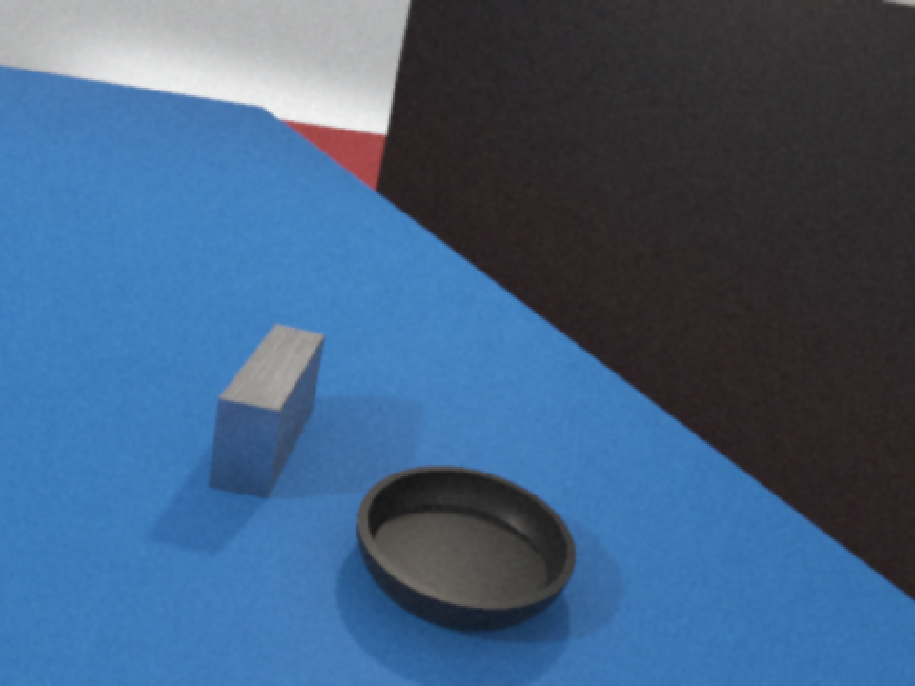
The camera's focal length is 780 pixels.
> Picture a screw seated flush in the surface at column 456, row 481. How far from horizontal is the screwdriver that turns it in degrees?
13
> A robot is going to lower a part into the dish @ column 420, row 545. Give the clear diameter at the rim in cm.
9.9
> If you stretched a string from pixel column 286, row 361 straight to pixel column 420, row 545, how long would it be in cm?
12.7
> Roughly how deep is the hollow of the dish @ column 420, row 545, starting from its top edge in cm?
1.8
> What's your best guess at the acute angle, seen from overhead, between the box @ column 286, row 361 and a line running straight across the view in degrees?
86
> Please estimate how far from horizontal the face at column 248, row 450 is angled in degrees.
90
